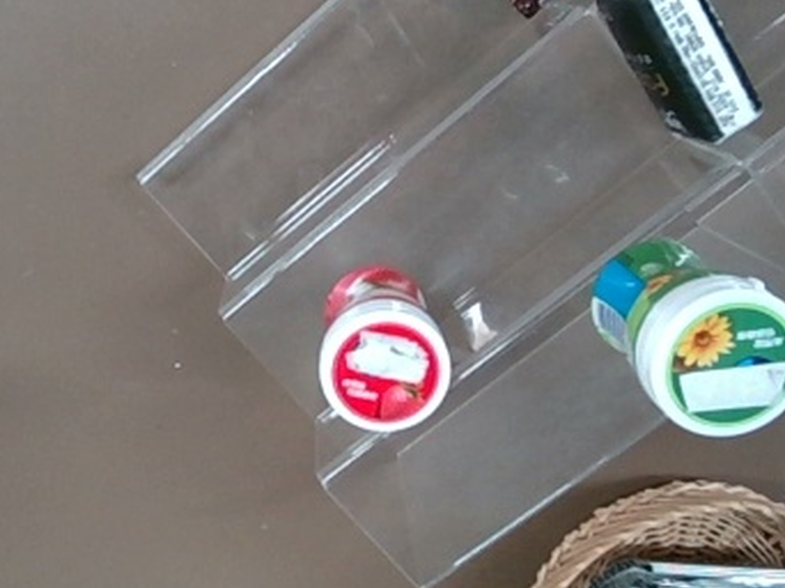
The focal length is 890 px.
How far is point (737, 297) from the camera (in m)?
0.295
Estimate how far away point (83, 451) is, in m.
0.573
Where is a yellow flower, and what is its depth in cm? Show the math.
Position in the image: (705, 341)
Edge pixels: (681, 362), (728, 325)
Apparent size = sqrt((728 - 681)^2 + (362 - 325)^2) = 60 px
Physical size ≈ 2.0 cm
Distance = focal length * physical size / apparent size = 890 * 2.0 / 60 = 29.7 cm
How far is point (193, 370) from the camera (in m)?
0.555
